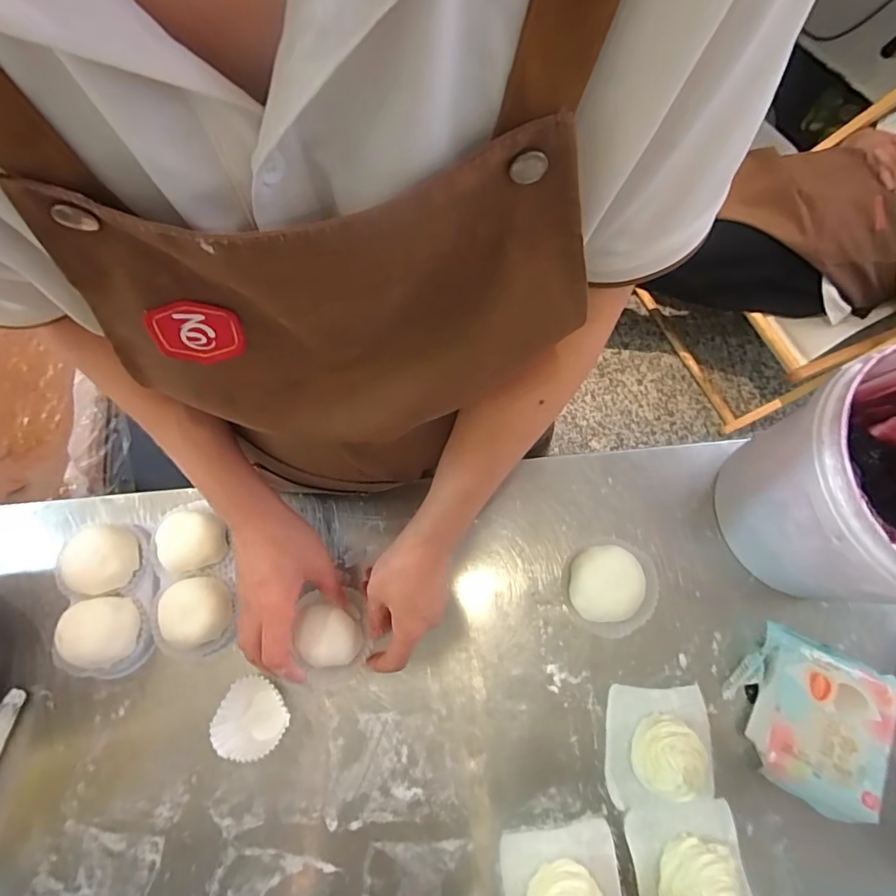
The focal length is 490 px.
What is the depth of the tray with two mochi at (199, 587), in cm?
47.2
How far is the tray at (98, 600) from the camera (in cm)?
47.1
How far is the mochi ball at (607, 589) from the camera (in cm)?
47.9
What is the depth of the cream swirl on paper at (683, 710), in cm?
42.9
